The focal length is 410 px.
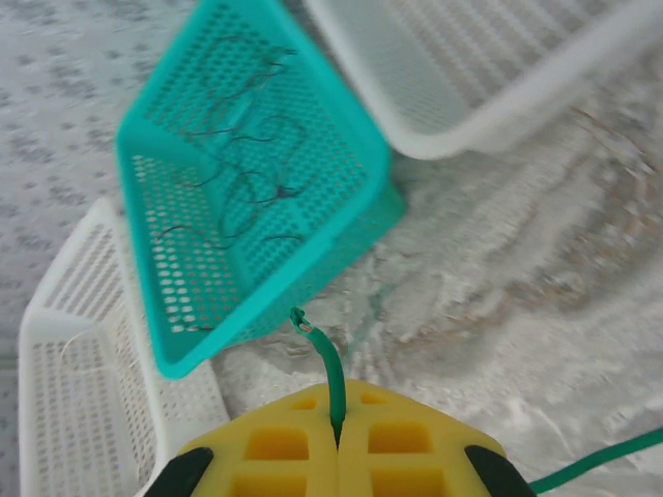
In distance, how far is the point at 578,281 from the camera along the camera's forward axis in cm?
25.5

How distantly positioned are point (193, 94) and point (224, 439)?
502 mm

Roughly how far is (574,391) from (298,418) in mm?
237

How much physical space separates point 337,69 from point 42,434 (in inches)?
20.73

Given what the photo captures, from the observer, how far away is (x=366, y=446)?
0.064 metres

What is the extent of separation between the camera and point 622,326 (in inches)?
9.32

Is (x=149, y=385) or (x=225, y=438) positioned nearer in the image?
(x=225, y=438)

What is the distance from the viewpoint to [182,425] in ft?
1.134

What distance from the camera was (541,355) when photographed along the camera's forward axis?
25.9cm

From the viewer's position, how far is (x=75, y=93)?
1.546ft

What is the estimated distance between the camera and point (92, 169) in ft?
1.838

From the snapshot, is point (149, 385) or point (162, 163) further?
point (162, 163)

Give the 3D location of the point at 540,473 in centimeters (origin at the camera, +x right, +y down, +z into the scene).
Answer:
(12.7, 13.8, 24.6)

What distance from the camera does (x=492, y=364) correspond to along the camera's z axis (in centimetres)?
27.6

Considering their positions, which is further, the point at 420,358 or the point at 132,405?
the point at 132,405

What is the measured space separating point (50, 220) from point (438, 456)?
0.704 metres

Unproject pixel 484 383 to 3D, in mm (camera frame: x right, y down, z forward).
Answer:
(104, 93, 277)

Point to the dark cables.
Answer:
[249,193]
